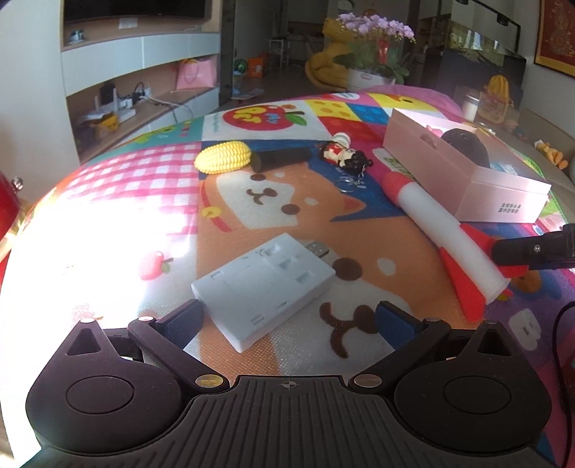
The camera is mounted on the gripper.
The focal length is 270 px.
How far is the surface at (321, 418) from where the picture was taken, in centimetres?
4.7 centimetres
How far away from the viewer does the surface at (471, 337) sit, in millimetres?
74 millimetres
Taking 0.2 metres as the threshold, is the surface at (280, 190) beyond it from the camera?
yes
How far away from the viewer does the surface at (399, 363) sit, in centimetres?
6.7 centimetres
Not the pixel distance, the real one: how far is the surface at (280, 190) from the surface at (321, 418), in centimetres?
23.8 centimetres
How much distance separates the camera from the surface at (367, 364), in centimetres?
13.9 centimetres
